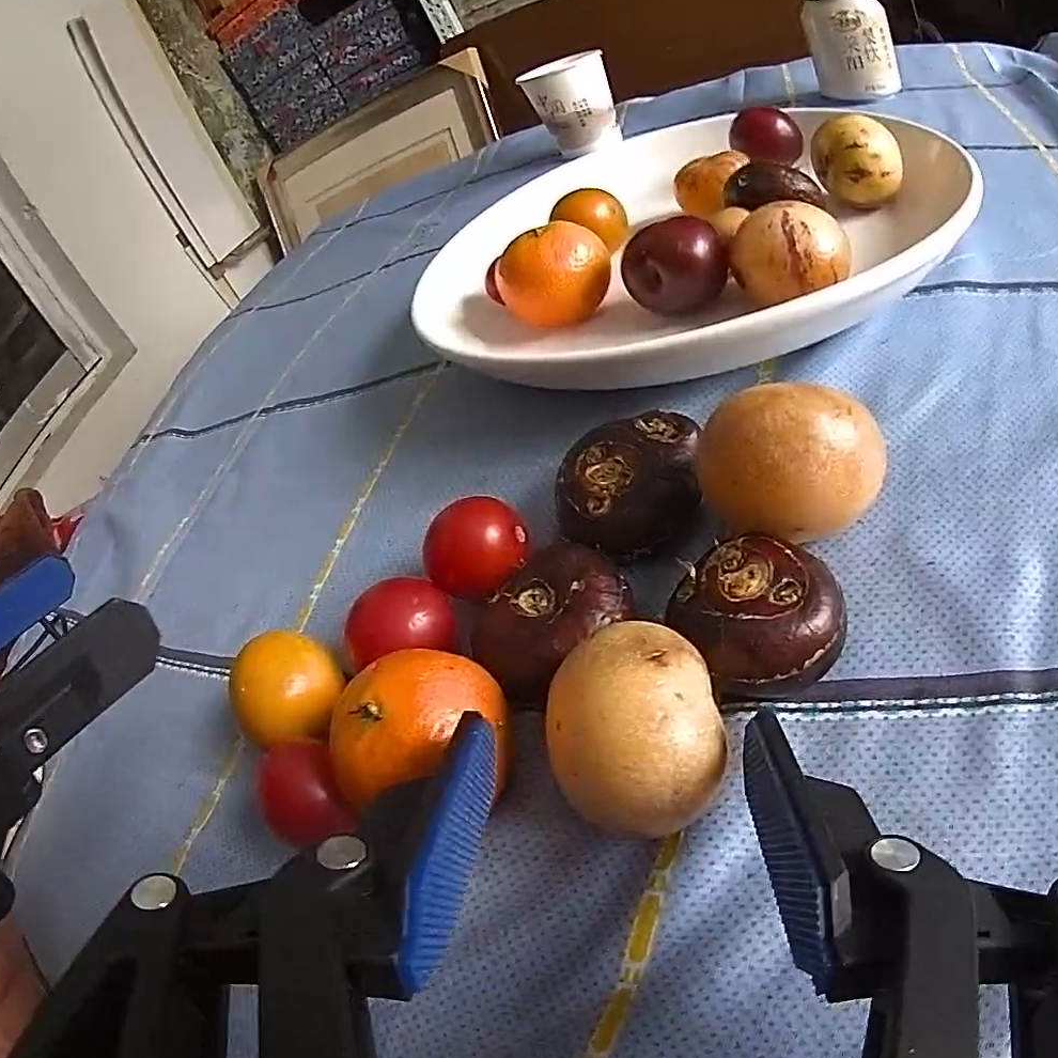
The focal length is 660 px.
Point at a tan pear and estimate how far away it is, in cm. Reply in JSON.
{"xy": [635, 727], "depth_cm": 11.6}
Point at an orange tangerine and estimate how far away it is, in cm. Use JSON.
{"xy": [410, 721], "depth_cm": 13.1}
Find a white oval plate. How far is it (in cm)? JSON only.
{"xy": [939, 240], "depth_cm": 17.1}
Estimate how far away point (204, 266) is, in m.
1.226
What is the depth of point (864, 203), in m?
0.243
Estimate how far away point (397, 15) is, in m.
1.024
